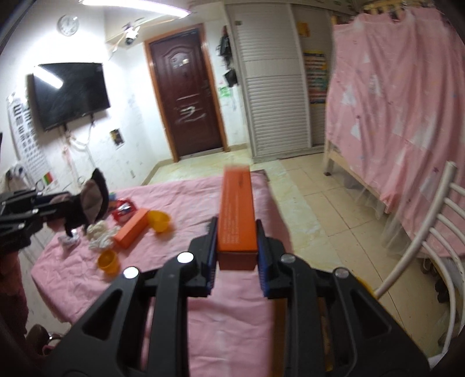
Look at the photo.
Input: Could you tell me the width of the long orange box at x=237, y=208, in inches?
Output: About 0.9 inches, judging by the image.
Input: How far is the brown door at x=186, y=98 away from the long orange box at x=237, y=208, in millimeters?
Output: roughly 2705 millimeters
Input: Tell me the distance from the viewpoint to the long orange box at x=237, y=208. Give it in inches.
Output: That's 4.6 inches.
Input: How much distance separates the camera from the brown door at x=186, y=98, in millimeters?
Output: I'd say 2386 millimeters.
